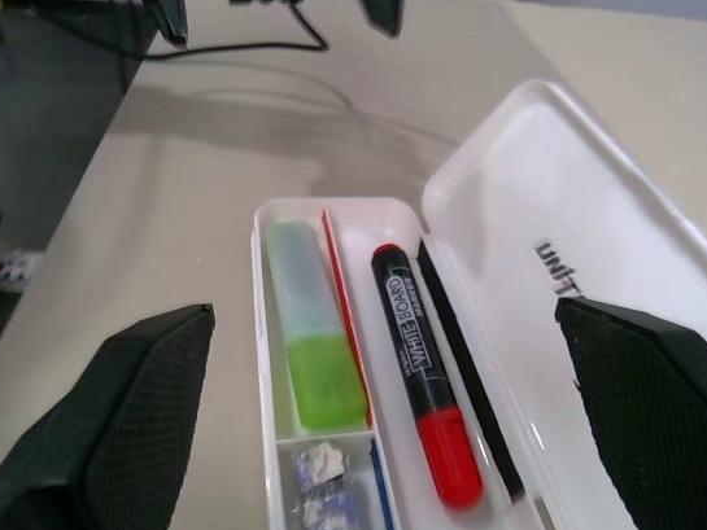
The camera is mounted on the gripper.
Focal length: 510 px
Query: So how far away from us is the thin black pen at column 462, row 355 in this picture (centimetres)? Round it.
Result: 22 cm, roughly.
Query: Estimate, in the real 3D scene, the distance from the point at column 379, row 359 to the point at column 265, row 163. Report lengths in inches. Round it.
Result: Straight line: 6 in.
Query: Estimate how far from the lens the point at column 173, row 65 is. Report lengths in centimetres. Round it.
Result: Depth: 41 cm.
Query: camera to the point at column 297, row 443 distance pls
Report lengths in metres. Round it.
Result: That's 0.19 m.
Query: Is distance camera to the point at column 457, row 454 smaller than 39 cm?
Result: yes
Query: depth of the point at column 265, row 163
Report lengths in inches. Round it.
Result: 13 in, roughly.
